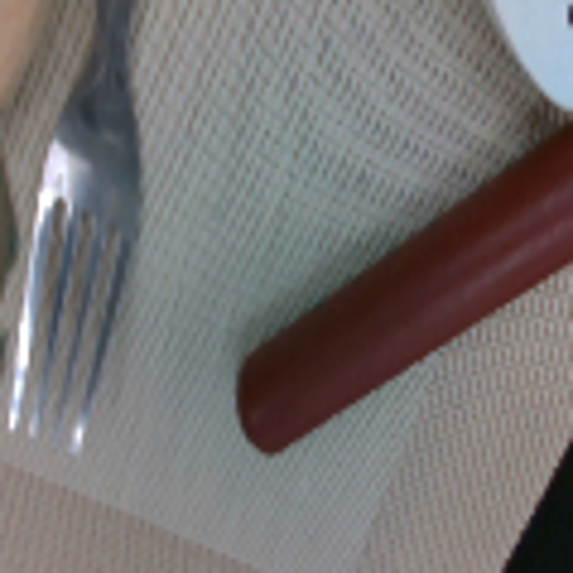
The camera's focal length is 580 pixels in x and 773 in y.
In the real scene, the point at 570,325 and the woven placemat seen at 243,512 are separated by 9.6 cm, point to point.
Of the brown sausage seen at 421,281 and the woven placemat seen at 243,512, the more distant from the viewpoint is the woven placemat.
The range from the camera to the fork seen at 60,247 is 13.8 cm.
The point at 7,387 lies at roughly 14.7 cm from the camera.
